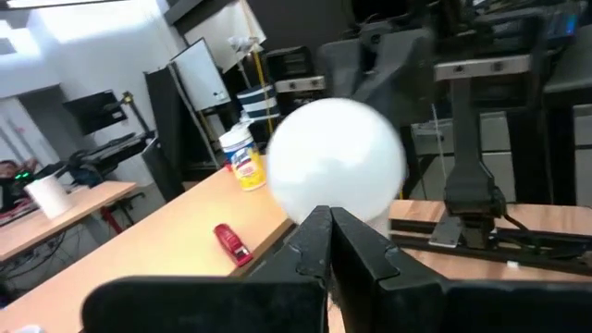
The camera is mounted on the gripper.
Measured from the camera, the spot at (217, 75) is 274.1 centimeters away.
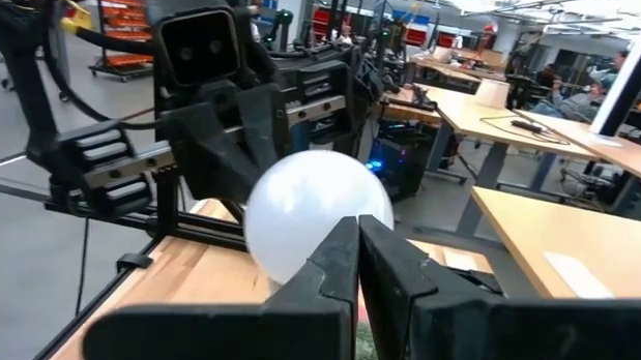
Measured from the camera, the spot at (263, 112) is 19.0 centimeters away.
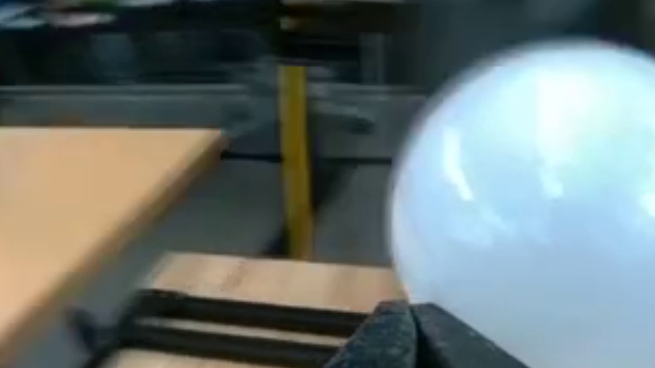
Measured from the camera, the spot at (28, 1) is 197.2 centimeters away.
